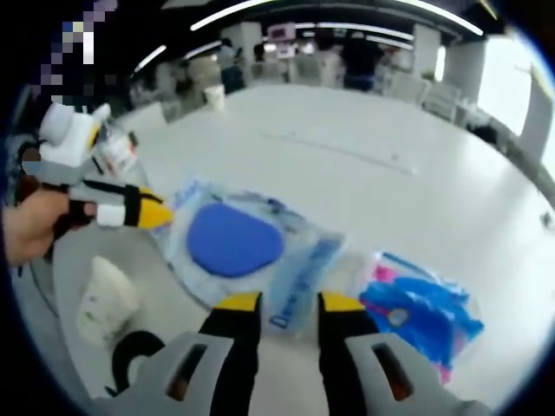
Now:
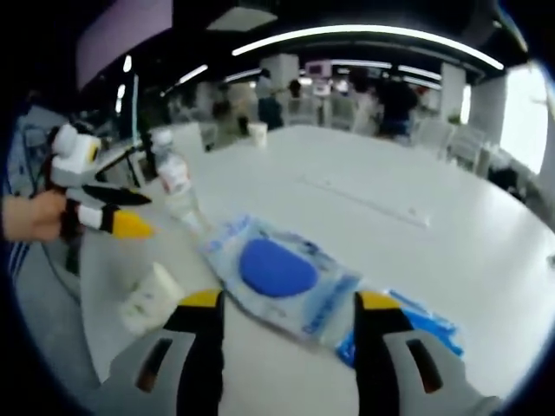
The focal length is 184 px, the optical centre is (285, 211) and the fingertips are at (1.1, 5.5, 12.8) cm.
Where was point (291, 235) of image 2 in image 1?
[250, 194]
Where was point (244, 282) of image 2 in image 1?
[195, 263]
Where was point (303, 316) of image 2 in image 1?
[271, 300]
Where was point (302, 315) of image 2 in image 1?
[268, 297]
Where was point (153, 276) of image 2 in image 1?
[94, 274]
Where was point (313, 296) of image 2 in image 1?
[282, 271]
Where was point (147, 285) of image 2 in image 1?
[93, 286]
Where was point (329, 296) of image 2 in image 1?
[304, 269]
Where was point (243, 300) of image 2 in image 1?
[193, 286]
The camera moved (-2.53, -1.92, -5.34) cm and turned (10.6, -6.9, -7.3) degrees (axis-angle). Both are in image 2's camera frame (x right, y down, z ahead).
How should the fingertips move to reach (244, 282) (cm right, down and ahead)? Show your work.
Match in image 1: (195, 263)
Lens distortion: too large to triangulate
Depth by eye ≈ 21.0 cm
Right of the camera ≈ -5.0 cm
Down from the camera ≈ 8.7 cm
Offset = (right, down, depth) − fingertips = (-5.0, 8.7, 21.0) − (1.1, 5.5, 12.8) = (-6.1, 3.2, 8.2) cm
Between the fingers? no
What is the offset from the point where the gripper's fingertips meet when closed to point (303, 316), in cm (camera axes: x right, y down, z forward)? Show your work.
Match in image 1: (271, 300)
Lens distortion: too large to triangulate
Depth by eye ≈ 16.8 cm
Right of the camera ≈ 1.9 cm
Down from the camera ≈ 10.9 cm
Offset = (right, down, depth) − fingertips = (1.9, 10.9, 16.8) − (1.1, 5.5, 12.8) = (0.8, 5.4, 4.0) cm
Between the fingers? no
